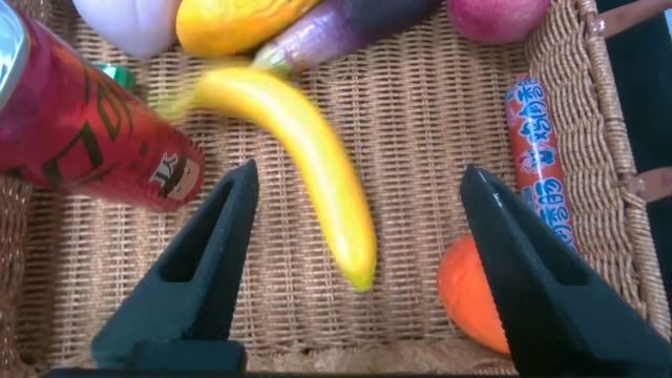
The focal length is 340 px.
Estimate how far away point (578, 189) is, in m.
0.233
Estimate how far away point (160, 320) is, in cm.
6.8
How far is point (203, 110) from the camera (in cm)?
25.4
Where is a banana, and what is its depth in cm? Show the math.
Location: (238, 90)
Endpoints: (219, 67), (376, 244)
Size in the image = sqrt((376 - 219)**2 + (244 - 67)**2) = 237 px
Real size ~ 16.1 cm
Depth = focal length * real size / size in the image = 340 * 16.1 / 237 = 23.1 cm
